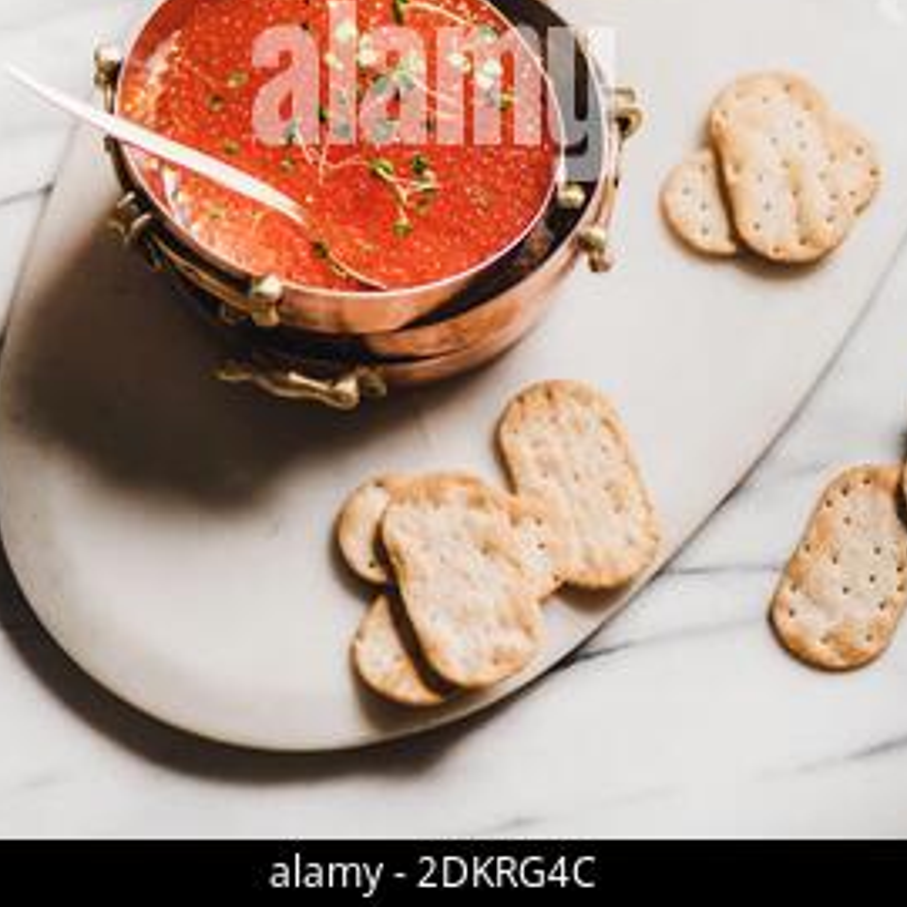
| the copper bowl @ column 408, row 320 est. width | 12.5 cm |
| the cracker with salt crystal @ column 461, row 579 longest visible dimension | 5.6 cm |
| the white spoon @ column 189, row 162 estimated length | 11.1 cm |
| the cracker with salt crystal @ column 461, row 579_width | 3.3 cm |
